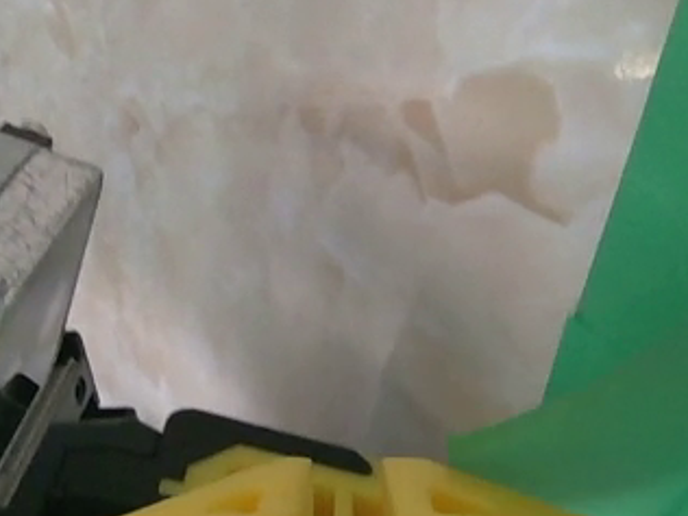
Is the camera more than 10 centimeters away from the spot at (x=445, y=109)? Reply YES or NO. YES.
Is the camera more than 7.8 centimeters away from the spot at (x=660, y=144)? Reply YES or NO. YES.
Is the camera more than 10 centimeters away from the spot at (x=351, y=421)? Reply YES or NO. YES.
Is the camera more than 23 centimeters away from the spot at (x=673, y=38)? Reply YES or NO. NO.
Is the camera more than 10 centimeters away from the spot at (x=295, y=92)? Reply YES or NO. YES.
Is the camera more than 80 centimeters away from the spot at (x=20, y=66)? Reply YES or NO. NO.
